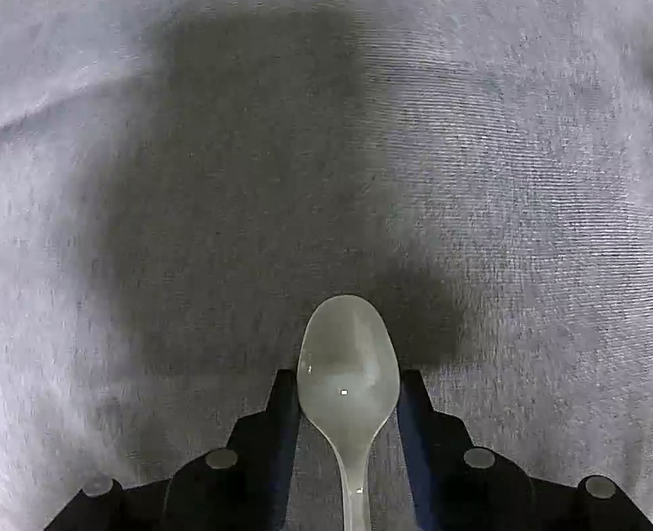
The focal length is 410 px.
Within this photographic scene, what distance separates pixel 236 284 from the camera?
0.426 feet

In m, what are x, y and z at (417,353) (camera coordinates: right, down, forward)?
(0.030, 0.029, 0.131)

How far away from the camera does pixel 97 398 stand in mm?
129

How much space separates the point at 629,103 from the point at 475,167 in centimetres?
8.8

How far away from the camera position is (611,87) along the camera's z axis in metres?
0.130

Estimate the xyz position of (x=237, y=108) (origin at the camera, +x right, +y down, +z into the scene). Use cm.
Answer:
(-3.0, -5.3, 12.9)

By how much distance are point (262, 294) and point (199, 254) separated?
0.081 feet

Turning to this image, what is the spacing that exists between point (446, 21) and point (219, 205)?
108 millimetres

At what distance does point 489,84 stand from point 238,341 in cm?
12.7

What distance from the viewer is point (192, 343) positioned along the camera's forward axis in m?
0.130

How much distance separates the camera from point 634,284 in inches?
5.17

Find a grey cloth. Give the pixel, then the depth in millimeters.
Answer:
(277, 87), 130 millimeters

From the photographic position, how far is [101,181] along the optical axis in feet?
0.422

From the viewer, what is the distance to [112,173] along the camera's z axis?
12.9 centimetres

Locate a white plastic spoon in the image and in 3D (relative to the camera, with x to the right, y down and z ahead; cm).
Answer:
(350, 407), at (0.7, 4.1, 11.3)

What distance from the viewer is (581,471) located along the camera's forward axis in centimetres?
13.2
